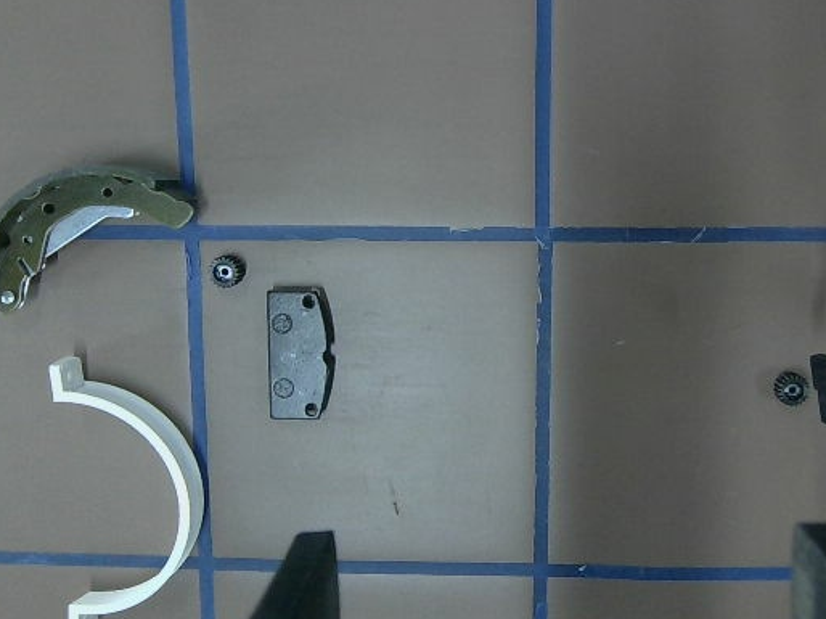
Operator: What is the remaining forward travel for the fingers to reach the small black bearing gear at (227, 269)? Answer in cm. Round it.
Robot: 35
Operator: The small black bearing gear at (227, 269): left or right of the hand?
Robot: left
